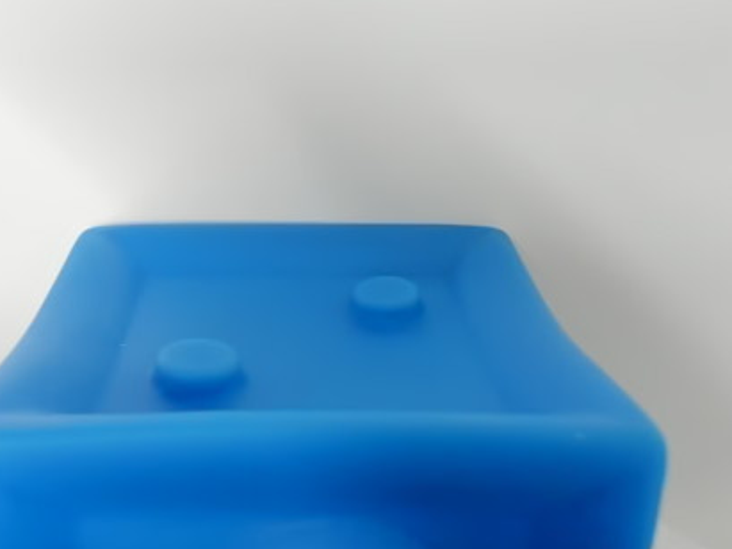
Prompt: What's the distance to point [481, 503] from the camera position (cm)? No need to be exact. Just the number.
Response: 7

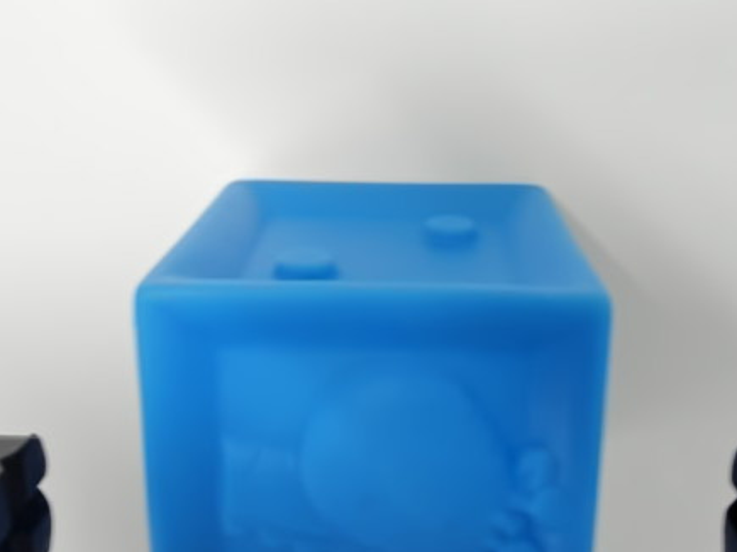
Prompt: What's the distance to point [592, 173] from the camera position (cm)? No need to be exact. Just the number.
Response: 14

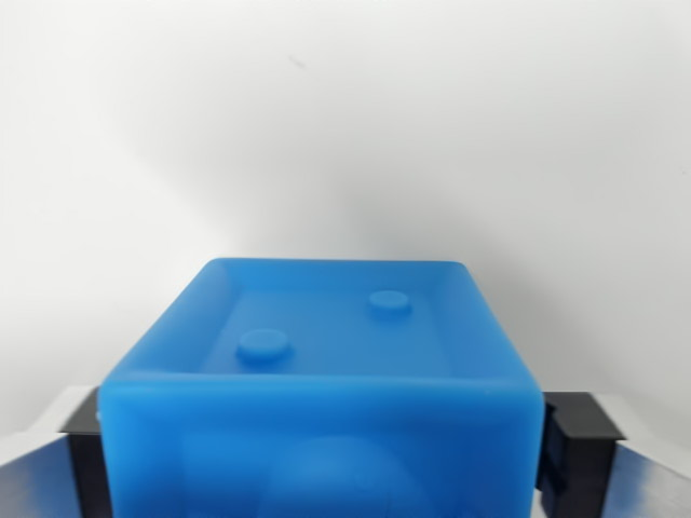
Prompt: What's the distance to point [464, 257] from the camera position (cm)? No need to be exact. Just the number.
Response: 11

